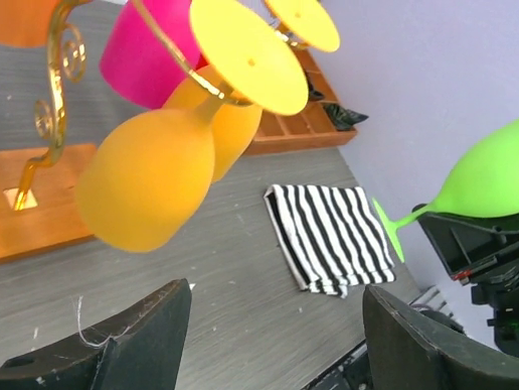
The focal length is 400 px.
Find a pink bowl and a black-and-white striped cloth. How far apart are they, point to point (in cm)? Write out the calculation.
Pink bowl: pixel (138, 68), depth ≈ 35.3 cm
Black-and-white striped cloth: pixel (331, 236), depth ≈ 73.6 cm
Gap in the image plane ≈ 26.6 cm
Depth gap = 73.6 - 35.3 = 38.3 cm
Distance = √(gap in the image plane² + depth gap²) = √(26.6² + 38.3²) = 46.6 cm
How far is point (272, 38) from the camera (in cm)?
22.1
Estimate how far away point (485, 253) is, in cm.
40.2
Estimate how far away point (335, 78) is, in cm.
93.7
